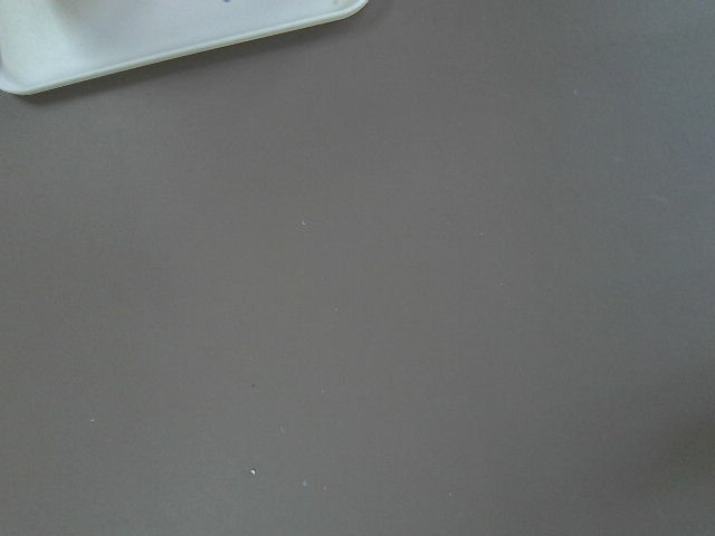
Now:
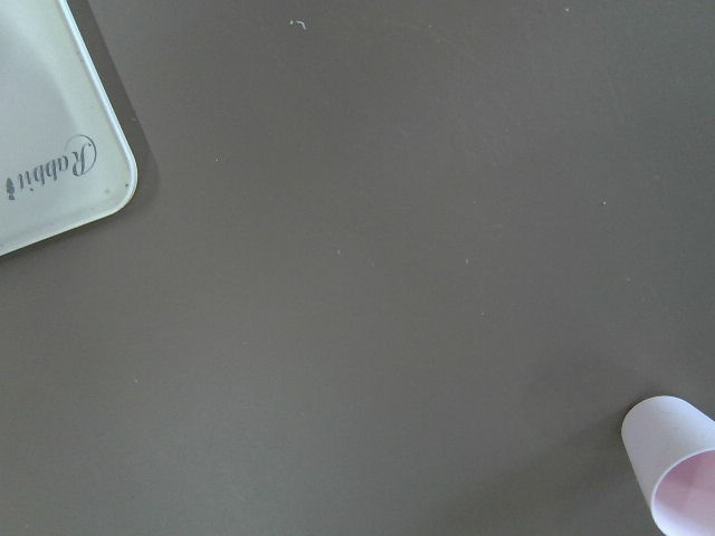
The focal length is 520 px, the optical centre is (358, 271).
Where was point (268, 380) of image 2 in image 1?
[465, 235]
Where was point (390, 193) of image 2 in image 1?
[639, 35]
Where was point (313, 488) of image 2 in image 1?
[494, 389]
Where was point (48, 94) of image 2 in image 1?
out of view
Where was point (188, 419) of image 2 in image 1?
[353, 278]
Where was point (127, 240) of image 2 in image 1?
[338, 57]
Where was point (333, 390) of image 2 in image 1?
[542, 255]
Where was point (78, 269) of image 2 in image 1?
[272, 84]
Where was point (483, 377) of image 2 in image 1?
out of view
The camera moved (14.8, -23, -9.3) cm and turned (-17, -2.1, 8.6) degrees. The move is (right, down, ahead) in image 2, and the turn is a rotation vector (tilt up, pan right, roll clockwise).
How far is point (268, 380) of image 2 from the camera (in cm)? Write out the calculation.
Match in image 1: (465, 235)
Lens distortion: small
Without the rotation = (465, 235) rotated by (17, 2.1, -8.6) degrees = (474, 52)
Disparity in y = 52 - 380 = -328 px
Pixels from centre = 52 - 271 = -219 px
Depth = (focal length * move down - pixels from centre * move ahead) / disparity = (520 * (-23) - (-219) * (-9.3)) / (-328) = (-11960 - 2036.7) / (-328) = -13996.7 / (-328) = 42.7 cm
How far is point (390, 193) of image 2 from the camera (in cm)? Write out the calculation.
Match in image 1: (639, 35)
Lens distortion: small
Without the rotation = (639, 35) rotated by (17, 2.1, -8.6) degrees = (672, -253)
Disparity in y = -253 - 193 = -446 px
Pixels from centre = -253 - 271 = -524 px
Depth = (focal length * move down - pixels from centre * move ahead) / disparity = (520 * (-23) - (-524) * (-9.3)) / (-446) = (-11960 - 4873.2) / (-446) = -16833.2 / (-446) = 37.7 cm
